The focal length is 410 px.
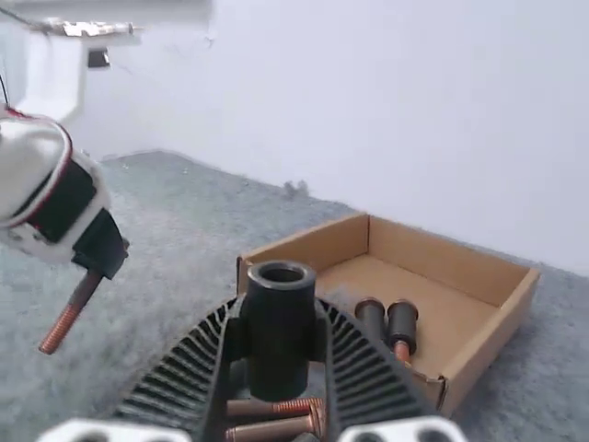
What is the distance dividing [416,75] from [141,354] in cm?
34.8

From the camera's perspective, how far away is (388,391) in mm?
84

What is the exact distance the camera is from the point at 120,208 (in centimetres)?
44.2

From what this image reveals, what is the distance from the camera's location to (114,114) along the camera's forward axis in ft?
2.387

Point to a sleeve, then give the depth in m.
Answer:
[278,288], 0.109 m

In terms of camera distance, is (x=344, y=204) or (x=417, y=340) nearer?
(x=417, y=340)

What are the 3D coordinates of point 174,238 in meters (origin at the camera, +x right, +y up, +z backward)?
(-0.120, -0.016, -0.384)

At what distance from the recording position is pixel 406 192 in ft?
1.485

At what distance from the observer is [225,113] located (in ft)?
1.885

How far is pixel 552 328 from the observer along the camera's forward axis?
291mm

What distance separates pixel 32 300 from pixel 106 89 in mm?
547

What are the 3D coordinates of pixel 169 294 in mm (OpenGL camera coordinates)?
(-97, -53, -300)

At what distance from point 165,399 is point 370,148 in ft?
1.351

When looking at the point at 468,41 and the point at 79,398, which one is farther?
the point at 468,41

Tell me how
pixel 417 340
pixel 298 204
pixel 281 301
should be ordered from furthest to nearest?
pixel 298 204
pixel 417 340
pixel 281 301

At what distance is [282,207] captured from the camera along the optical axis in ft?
1.570

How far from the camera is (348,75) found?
455mm

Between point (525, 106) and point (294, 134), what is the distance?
10.05 inches
